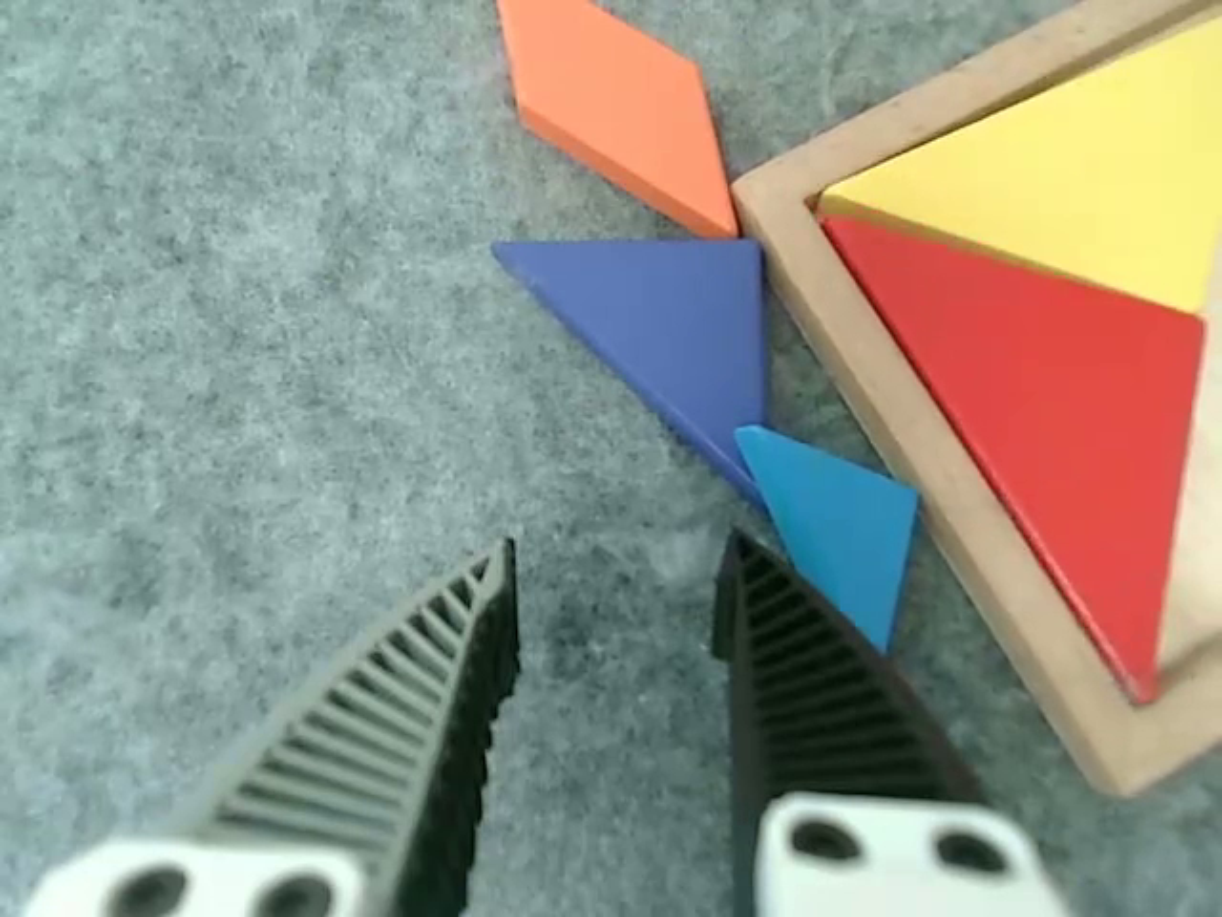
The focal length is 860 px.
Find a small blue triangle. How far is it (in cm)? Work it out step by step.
Pixel: (831, 526)
Edges: (752, 426), (902, 576)
Apparent size = sqrt((902 - 752)^2 + (576 - 426)^2) = 212 px
Actual size ≈ 3.4 cm
Distance from the camera = focal length * actual size / apparent size = 860 * 3.4 / 212 = 13.8 cm
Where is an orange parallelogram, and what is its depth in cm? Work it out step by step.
Pixel: (621, 106)
Edges: (587, 165), (663, 44)
Apparent size = sqrt((663 - 587)^2 + (165 - 44)^2) = 143 px
Actual size ≈ 2.7 cm
Distance from the camera = focal length * actual size / apparent size = 860 * 2.7 / 143 = 16.2 cm
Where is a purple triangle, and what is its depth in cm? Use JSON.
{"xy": [659, 335], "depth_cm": 14.6}
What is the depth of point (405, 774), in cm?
8.6
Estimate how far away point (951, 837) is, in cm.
7.5
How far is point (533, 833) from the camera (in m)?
0.14
